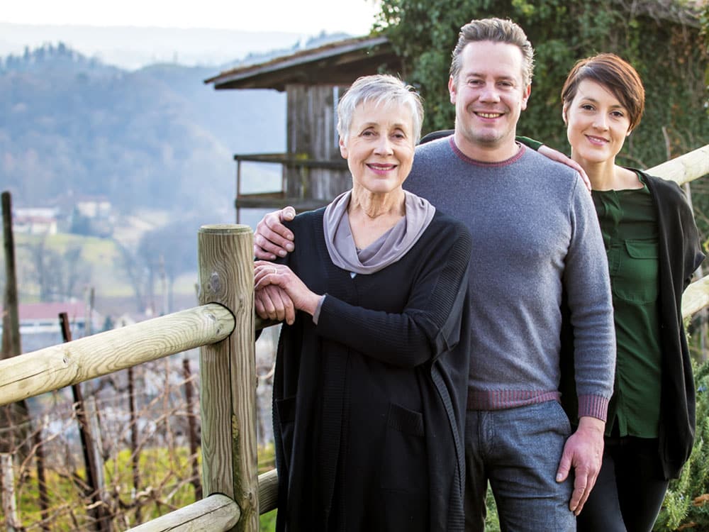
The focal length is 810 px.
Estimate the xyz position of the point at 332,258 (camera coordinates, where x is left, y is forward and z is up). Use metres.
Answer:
(0.05, 2.04, 0.02)

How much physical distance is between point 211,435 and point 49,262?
171 ft

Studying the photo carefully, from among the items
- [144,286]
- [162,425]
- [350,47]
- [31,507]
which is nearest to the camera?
[162,425]

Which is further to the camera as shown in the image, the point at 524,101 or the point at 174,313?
the point at 524,101

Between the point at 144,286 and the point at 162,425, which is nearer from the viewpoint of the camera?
the point at 162,425

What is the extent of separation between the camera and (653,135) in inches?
431

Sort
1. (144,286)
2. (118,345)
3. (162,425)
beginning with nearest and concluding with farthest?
(118,345) < (162,425) < (144,286)

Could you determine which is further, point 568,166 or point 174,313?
point 568,166

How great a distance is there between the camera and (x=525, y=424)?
7.27 feet

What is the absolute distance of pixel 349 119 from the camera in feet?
6.80

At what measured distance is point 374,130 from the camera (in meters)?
2.04

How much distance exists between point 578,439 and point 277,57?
1236 cm

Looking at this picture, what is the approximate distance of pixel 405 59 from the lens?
1265 cm

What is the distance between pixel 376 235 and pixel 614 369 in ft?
2.67

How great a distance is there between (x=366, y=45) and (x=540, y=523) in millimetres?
11317

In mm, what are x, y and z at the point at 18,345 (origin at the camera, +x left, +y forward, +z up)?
(5275, 12742, -1251)

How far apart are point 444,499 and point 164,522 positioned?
26.3 inches

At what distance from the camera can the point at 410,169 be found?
211 cm

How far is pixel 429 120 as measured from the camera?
38.0 feet

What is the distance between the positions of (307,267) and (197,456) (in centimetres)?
564

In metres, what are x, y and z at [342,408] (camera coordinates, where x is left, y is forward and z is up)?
(0.03, 1.96, -0.34)

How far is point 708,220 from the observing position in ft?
27.4

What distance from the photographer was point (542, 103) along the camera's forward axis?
36.0 feet
